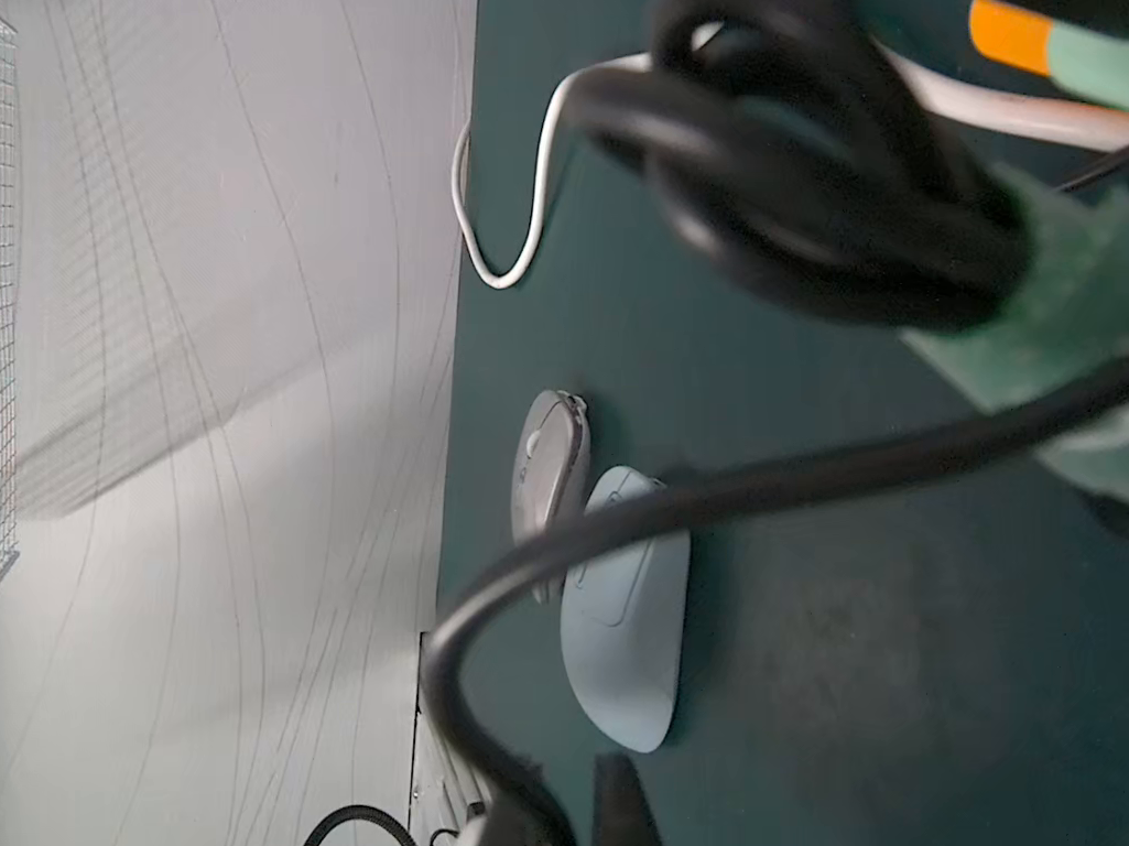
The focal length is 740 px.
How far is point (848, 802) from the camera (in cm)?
20.8
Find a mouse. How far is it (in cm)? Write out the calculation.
Pixel: (625, 594)
Opposite edges: (561, 632), (679, 643)
Size in pixels = sqrt((679 - 561)^2 + (643 - 632)^2) = 119 px
Physical size: about 4.5 cm
Depth = focal length * physical size / size in pixels = 740 * 4.5 / 119 = 28.0 cm
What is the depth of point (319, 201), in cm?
62.8
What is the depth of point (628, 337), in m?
0.348
